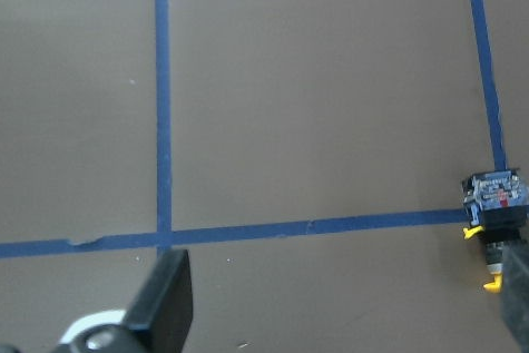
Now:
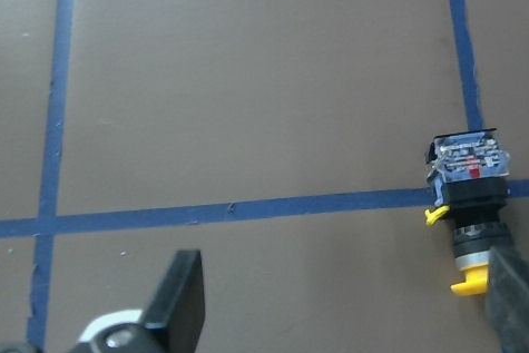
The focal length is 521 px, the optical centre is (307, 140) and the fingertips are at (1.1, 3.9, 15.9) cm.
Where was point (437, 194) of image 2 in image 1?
[472, 216]
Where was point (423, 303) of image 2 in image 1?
[462, 297]
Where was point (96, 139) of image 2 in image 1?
[199, 169]
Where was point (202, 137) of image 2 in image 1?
[283, 168]
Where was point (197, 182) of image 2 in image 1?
[283, 203]
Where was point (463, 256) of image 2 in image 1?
[494, 264]
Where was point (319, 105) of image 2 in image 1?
[376, 142]
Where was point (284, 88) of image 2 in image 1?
[347, 128]
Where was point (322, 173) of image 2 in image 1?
[381, 197]
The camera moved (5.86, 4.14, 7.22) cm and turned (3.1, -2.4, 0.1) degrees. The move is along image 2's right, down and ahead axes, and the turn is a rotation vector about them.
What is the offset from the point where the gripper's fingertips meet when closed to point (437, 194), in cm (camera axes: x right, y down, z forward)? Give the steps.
Match in image 1: (472, 216)
Lens distortion: small
Without the rotation = (472, 216) rotated by (-3.1, 2.4, -0.1) degrees = (498, 246)
Shift in x = 498 - 437 = 61 px
Pixels from centre = 498 - 307 = 191 px
Depth = (focal length · move right - pixels from centre · move ahead) / shift = (521 · 5.86 - 191 · 7.22) / 61 = (3053.06 - 1379.02) / 61 = 1674.04 / 61 = 27.4 cm
Right of the camera = (x - centre x) · depth / focal length = (437 - 307) · 27.4 / 521 = 6.8 cm
Down from the camera = (y - centre y) · depth / focal length = (194 - 140) · 27.4 / 521 = 2.8 cm
From the fingertips = (right, down, depth) - fingertips = (6.8, 2.8, 27.4) - (1.1, 3.9, 15.9) = (5.7, -1.1, 11.5) cm
Between the fingers? no
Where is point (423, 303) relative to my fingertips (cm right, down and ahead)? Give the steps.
Match in image 1: (462, 297)
Lens distortion: small
Without the rotation = (462, 297) rotated by (-3.1, 2.4, -0.1) degrees = (489, 330)
Shift in x = 489 - 423 = 66 px
Pixels from centre = 489 - 307 = 182 px
Depth = (focal length · move right - pixels from centre · move ahead) / shift = (521 · 5.86 - 182 · 7.22) / 66 = (3053.06 - 1314.04) / 66 = 1739.02 / 66 = 26.3 cm
Right of the camera = (x - centre x) · depth / focal length = (423 - 307) · 26.3 / 521 = 5.9 cm
Down from the camera = (y - centre y) · depth / focal length = (303 - 140) · 26.3 / 521 = 8.2 cm
From the fingertips = (right, down, depth) - fingertips = (5.9, 8.2, 26.3) - (1.1, 3.9, 15.9) = (4.8, 4.3, 10.4) cm
Between the fingers? no
